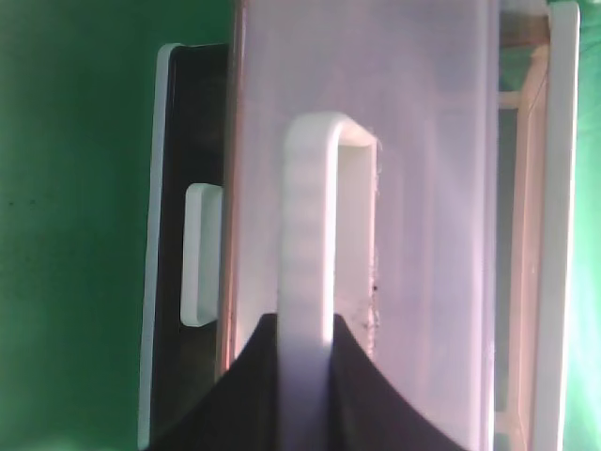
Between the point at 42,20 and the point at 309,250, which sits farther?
the point at 42,20

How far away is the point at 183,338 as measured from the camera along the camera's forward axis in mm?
303

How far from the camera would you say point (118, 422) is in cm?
33.3

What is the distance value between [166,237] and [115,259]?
0.057 metres

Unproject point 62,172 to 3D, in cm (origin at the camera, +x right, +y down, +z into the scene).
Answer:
(-15.3, -2.3, 29.6)

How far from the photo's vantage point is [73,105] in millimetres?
304

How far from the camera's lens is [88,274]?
1.033ft

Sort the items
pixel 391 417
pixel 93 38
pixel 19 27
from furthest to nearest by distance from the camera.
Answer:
1. pixel 93 38
2. pixel 19 27
3. pixel 391 417

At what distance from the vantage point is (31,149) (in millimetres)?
276

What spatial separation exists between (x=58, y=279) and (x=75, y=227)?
0.114 feet

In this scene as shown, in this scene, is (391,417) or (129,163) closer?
(391,417)

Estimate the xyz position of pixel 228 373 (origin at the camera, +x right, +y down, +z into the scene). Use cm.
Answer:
(-1.4, 3.1, 8.6)

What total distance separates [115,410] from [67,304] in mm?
89

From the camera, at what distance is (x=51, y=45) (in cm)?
28.7

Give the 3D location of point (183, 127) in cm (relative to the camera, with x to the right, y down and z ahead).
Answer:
(-8.0, -5.4, 30.9)

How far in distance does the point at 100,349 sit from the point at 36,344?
49 mm

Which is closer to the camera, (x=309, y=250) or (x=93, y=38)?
(x=309, y=250)

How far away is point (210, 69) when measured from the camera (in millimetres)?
309

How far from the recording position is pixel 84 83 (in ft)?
1.022

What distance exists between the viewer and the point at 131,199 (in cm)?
35.1

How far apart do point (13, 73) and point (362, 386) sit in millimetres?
276

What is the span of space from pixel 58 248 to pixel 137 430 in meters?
0.153

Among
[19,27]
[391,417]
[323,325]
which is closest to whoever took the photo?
[391,417]
